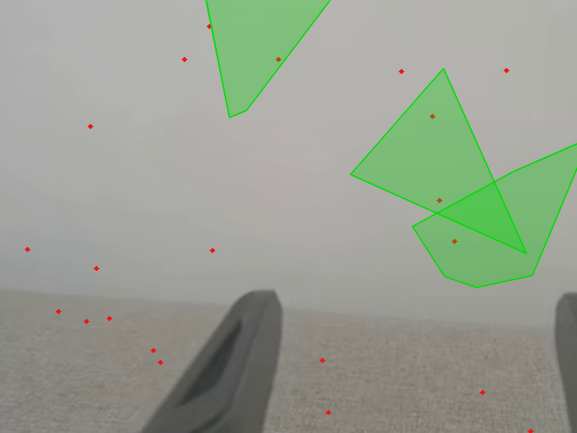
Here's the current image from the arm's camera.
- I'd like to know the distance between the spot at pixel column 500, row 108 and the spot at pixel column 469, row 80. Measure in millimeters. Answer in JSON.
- {"estimate_mm": 32}
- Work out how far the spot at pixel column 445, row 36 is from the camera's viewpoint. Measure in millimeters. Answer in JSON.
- {"estimate_mm": 507}
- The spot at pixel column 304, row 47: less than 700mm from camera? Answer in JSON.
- {"estimate": true}
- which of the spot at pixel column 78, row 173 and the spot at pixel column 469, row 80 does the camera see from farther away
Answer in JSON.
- {"estimate": "spot at pixel column 78, row 173"}
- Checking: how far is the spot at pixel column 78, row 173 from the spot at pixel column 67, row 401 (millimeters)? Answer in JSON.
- {"estimate_mm": 288}
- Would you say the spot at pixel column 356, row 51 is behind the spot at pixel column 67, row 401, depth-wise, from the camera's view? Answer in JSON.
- {"estimate": true}
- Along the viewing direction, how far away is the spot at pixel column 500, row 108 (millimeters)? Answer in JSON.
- {"estimate_mm": 516}
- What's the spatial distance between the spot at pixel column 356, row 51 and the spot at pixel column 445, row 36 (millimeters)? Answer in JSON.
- {"estimate_mm": 68}
